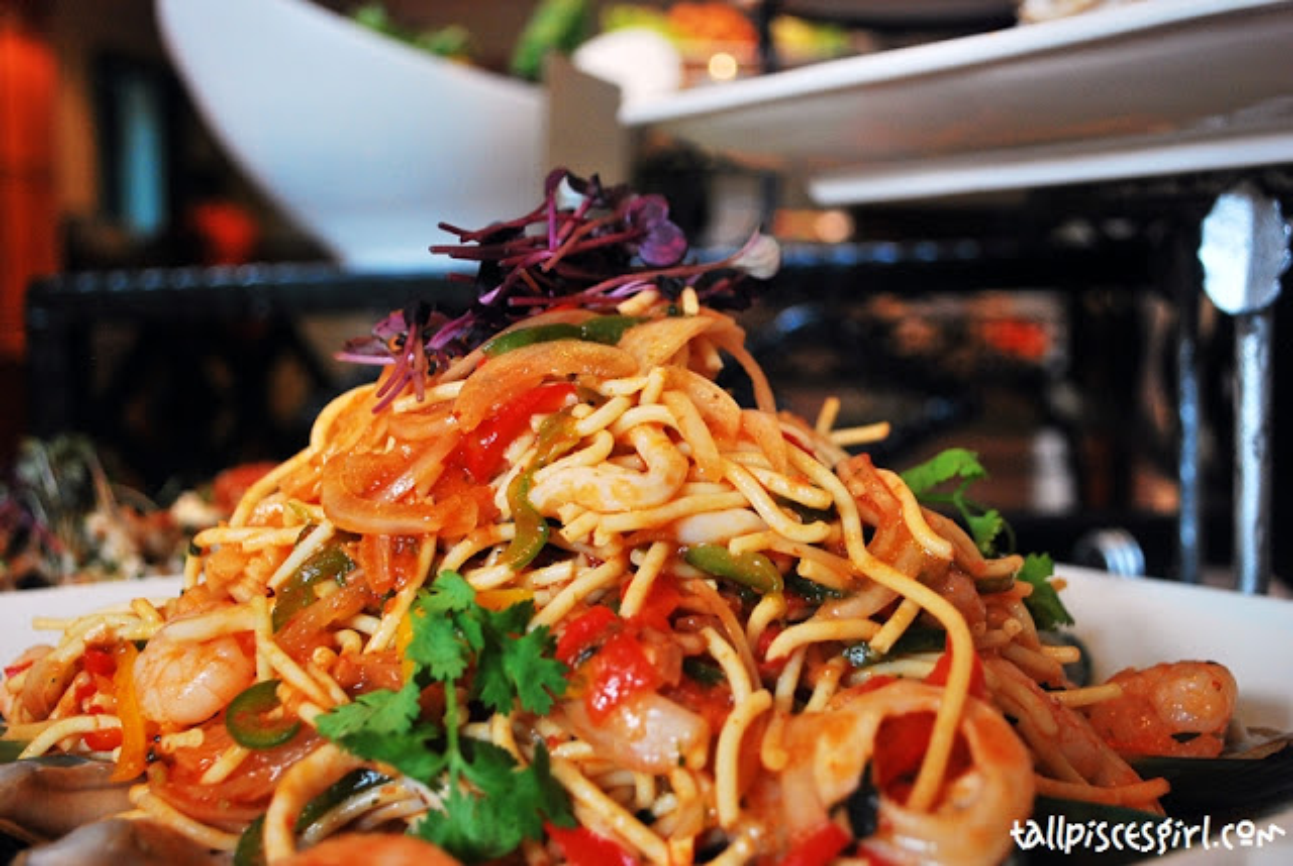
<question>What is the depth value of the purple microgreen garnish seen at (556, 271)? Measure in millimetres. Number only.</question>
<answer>270</answer>
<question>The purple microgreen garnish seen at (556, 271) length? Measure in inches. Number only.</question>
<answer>2.9</answer>
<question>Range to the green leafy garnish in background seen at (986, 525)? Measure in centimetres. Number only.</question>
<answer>28.1</answer>
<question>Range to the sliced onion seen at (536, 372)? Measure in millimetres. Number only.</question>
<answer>246</answer>
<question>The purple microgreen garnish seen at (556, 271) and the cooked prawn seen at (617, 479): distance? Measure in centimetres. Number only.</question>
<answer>4.9</answer>
